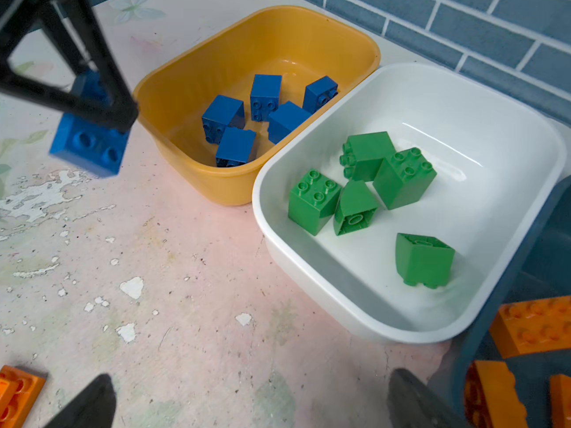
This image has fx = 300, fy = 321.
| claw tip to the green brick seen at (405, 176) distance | 22.5 centimeters |
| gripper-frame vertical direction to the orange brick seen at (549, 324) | down |
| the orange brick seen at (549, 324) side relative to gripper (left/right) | right |
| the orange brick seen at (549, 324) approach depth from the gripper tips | 9.1 centimeters |
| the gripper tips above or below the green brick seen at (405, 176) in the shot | below |
